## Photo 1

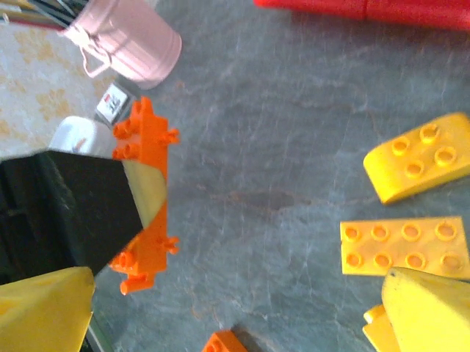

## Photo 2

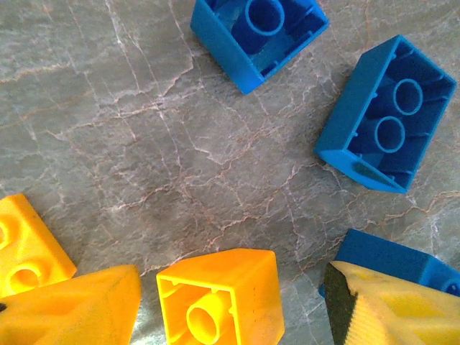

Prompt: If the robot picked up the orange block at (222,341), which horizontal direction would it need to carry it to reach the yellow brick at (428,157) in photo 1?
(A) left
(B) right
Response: (B)

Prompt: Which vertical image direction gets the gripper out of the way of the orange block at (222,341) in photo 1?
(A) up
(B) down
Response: (A)

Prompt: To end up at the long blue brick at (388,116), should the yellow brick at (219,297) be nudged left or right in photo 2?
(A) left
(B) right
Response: (B)

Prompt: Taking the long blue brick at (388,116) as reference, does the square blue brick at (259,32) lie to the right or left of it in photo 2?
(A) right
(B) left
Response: (B)

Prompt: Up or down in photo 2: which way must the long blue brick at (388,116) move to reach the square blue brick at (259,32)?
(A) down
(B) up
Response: (B)

